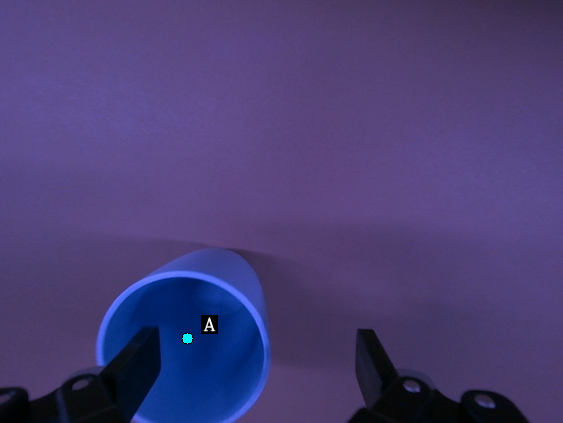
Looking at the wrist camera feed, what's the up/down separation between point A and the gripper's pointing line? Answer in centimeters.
down by 3.0 cm
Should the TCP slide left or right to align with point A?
left
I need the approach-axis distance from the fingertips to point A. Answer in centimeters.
5.7 cm
